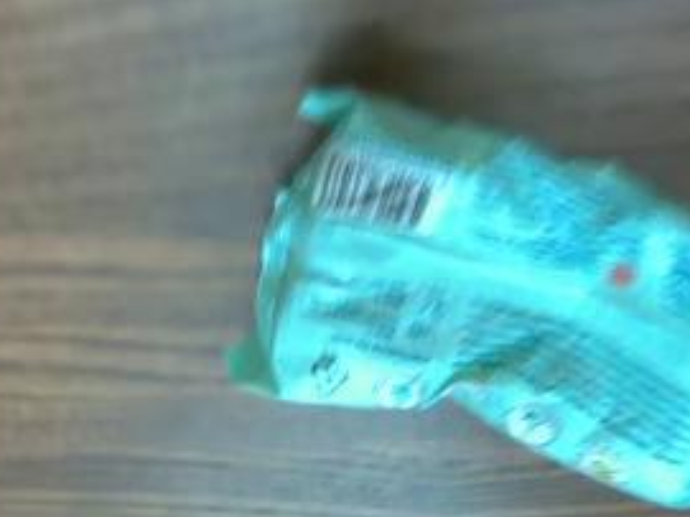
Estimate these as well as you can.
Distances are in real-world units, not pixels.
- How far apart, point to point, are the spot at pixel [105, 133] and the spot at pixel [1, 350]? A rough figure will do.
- 7 centimetres.
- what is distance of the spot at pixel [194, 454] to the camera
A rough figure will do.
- 24 centimetres.
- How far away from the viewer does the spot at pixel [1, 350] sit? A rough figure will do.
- 23 centimetres.
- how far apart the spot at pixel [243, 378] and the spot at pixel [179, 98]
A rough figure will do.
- 7 centimetres.
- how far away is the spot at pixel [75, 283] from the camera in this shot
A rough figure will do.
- 22 centimetres.
